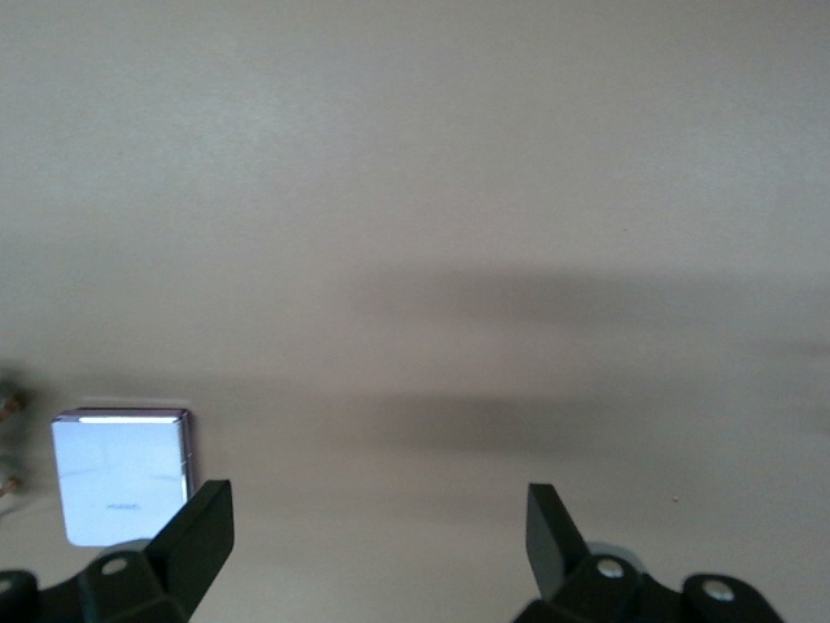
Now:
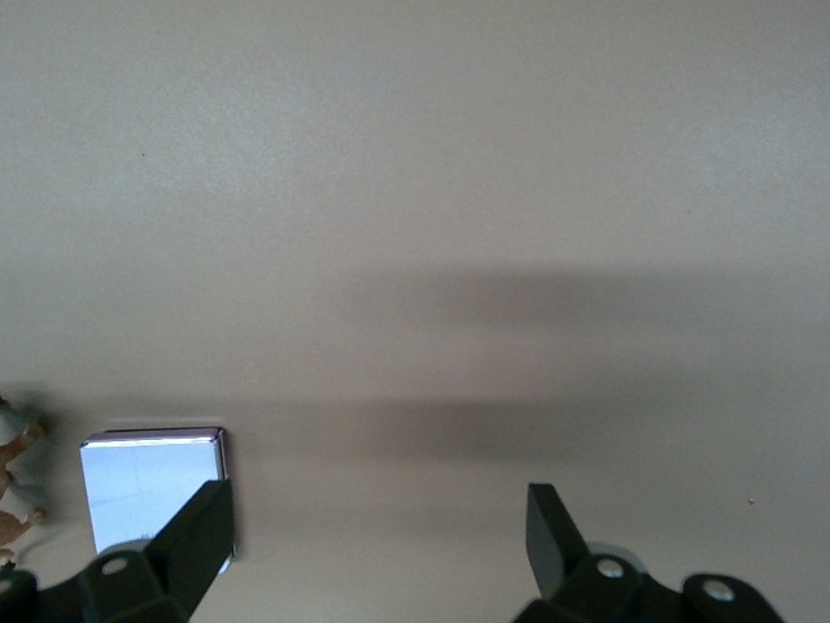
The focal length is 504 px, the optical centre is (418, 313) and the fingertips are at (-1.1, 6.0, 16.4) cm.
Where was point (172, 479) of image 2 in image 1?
[138, 455]
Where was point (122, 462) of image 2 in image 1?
[91, 438]
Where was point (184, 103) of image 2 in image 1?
[161, 106]
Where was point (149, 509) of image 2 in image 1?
[116, 482]
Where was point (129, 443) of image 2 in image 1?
[98, 420]
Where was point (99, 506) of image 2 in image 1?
[67, 478]
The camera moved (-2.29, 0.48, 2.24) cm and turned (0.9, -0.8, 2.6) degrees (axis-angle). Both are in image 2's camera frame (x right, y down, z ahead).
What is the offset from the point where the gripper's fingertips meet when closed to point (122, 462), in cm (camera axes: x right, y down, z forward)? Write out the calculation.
Match in image 1: (91, 438)
Lens distortion: small
Corrected for the turn = (91, 438) rotated by (-0.9, 0.8, -2.6) degrees = (106, 460)
Disparity in x = 106 - 122 = -16 px
Pixels from centre = 106 - 418 = -312 px
Depth = (focal length * move right - pixels from centre * move ahead) / disparity = (504 * (-2.29) - (-312) * 2.24) / (-16) = (-1154.16 - (-698.88)) / (-16) = -455.28 / (-16) = 28.5 cm
Right of the camera ~ -17.0 cm
Down from the camera ~ 8.6 cm
From the fingertips = (right, down, depth) - fingertips = (-17.0, 8.6, 28.5) - (-1.1, 6.0, 16.4) = (-15.9, 2.6, 12.1) cm
Would closing now pinch that exact spot? no
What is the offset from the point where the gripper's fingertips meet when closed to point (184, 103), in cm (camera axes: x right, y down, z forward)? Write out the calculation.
Match in image 1: (161, 106)
Lens distortion: small
Corrected for the turn = (161, 106) rotated by (-0.9, 0.8, -2.6) degrees = (163, 128)
Disparity in y = 128 - 103 = 25 px
Pixels from centre = 128 - 313 = -185 px
Depth = (focal length * move down - pixels from centre * move ahead) / disparity = (504 * 0.48 - (-185) * 2.24) / 25 = (241.92 - (-414.4)) / 25 = 656.32 / 25 = 26.3 cm
Right of the camera ~ -12.3 cm
Down from the camera ~ -11.1 cm
From the fingertips = (right, down, depth) - fingertips = (-12.3, -11.1, 26.3) - (-1.1, 6.0, 16.4) = (-11.2, -17.1, 9.9) cm
Would closing now pinch that exact spot? no
